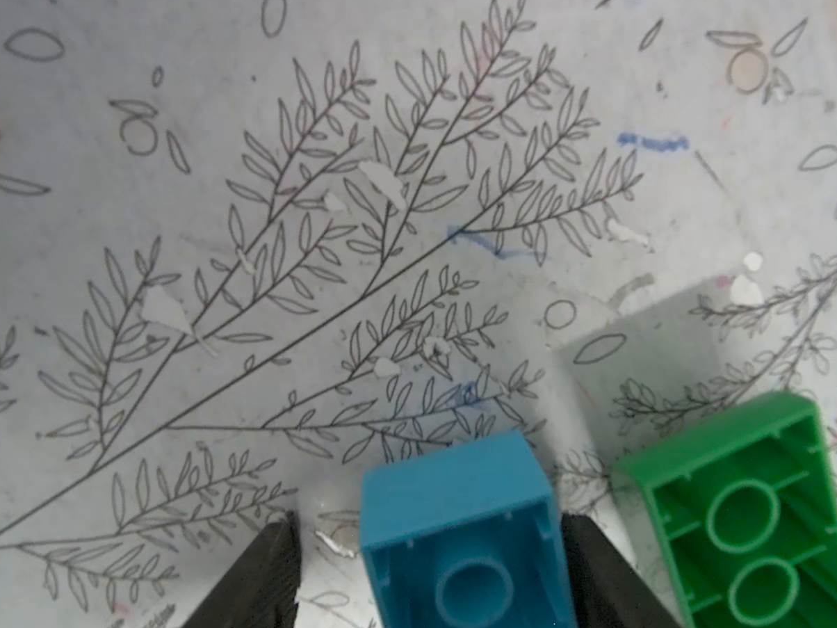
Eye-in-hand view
- fingertip move to the green brick at (749,523) (L/R, U/D, F/B): right 6.0 centimeters, up 1.0 centimeters, back 0.5 centimeters
- the light blue brick at (462,546) fingertip range: 1.9 centimeters
